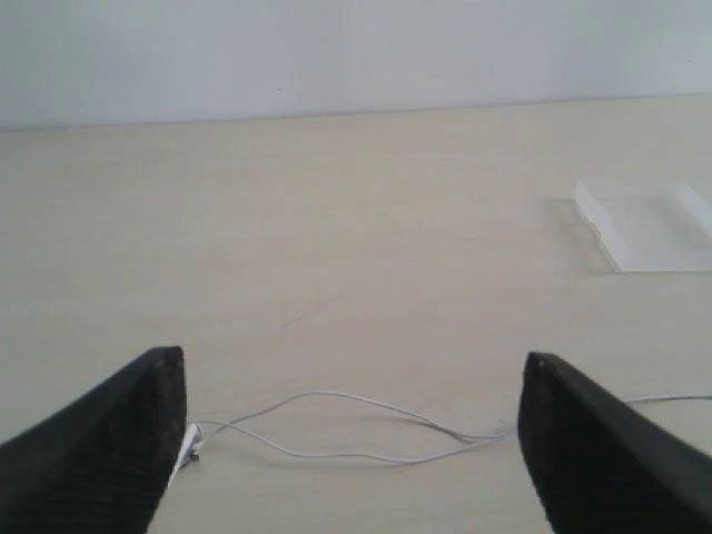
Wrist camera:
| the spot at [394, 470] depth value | 11.3in |
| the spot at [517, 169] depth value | 21.7in |
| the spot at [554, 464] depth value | 4.1in |
